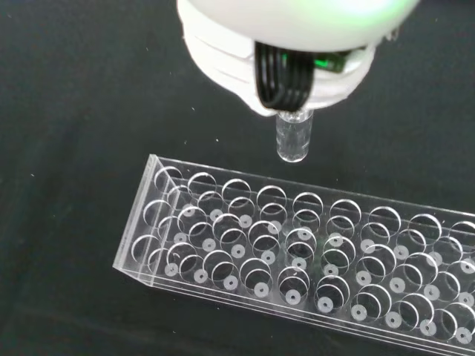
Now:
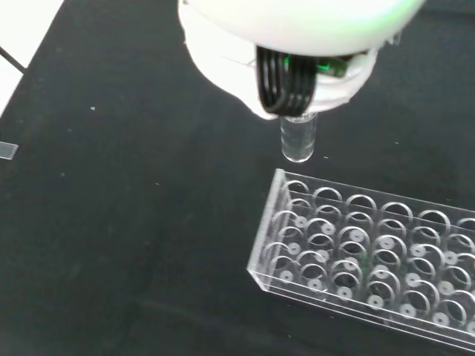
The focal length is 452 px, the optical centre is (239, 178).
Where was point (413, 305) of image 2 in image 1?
[297, 291]
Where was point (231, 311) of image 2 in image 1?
[111, 310]
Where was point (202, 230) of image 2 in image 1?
[82, 224]
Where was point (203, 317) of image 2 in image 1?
[81, 319]
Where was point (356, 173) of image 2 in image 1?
[246, 156]
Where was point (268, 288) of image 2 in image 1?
[150, 283]
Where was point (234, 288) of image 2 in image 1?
[116, 285]
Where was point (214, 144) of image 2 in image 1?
[97, 130]
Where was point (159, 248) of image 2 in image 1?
[33, 247]
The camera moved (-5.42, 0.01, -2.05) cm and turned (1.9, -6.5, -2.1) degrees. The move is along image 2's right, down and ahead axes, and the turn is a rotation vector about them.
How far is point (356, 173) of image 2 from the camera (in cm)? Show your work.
In image 1: (246, 156)
Lens distortion: small
Corrected for the turn = (246, 156) rotated by (-1.9, 6.5, 2.1) degrees = (298, 172)
Shift in x = 298 - 356 = -58 px
Pixels from centre = 298 - 239 = 59 px
Depth = (focal length * move right - pixels from centre * move ahead) / shift = (452 * (-5.42) - 59 * (-2.05)) / (-58) = (-2449.84 - (-120.95)) / (-58) = -2328.89 / (-58) = 40.2 cm
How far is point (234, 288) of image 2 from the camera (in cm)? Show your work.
In image 1: (116, 285)
Lens distortion: small
Corrected for the turn = (116, 285) rotated by (-1.9, 6.5, 2.1) degrees = (165, 295)
Shift in x = 165 - 234 = -69 px
Pixels from centre = 165 - 239 = -74 px
Depth = (focal length * move right - pixels from centre * move ahead) / shift = (452 * (-5.42) - (-74) * (-2.05)) / (-69) = (-2449.84 - 151.7) / (-69) = -2601.54 / (-69) = 37.7 cm
